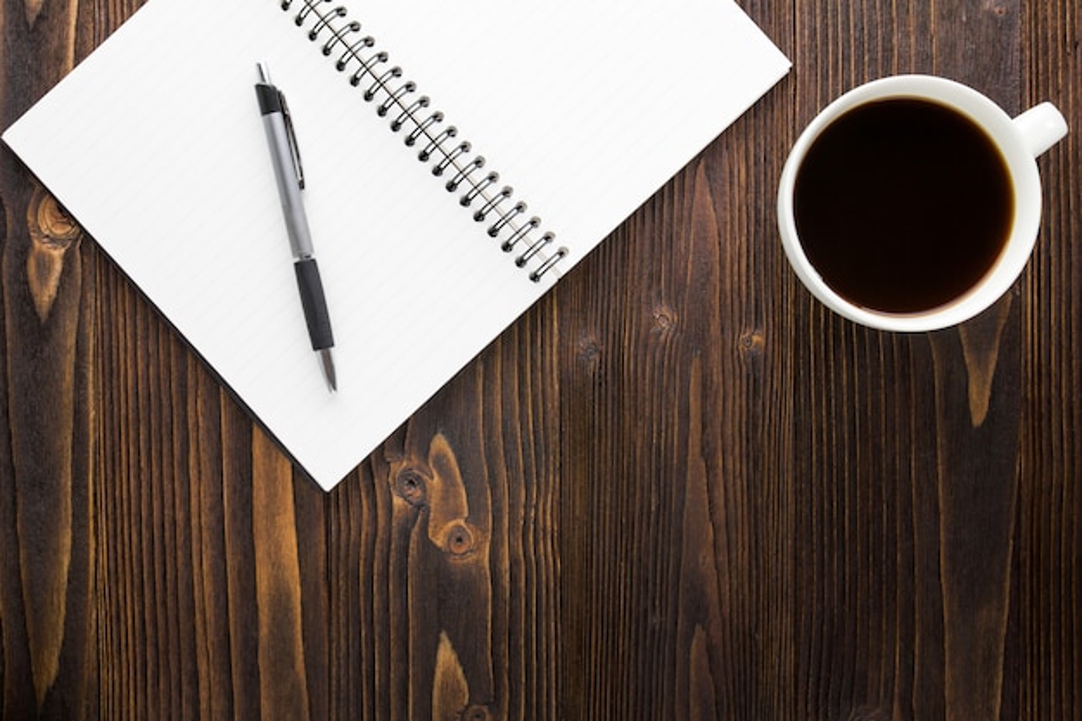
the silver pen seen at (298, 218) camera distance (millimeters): 633
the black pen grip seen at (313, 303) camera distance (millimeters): 632
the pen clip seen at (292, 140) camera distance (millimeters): 640
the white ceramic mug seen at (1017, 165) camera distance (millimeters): 594
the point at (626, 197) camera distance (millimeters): 641
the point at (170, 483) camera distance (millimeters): 654
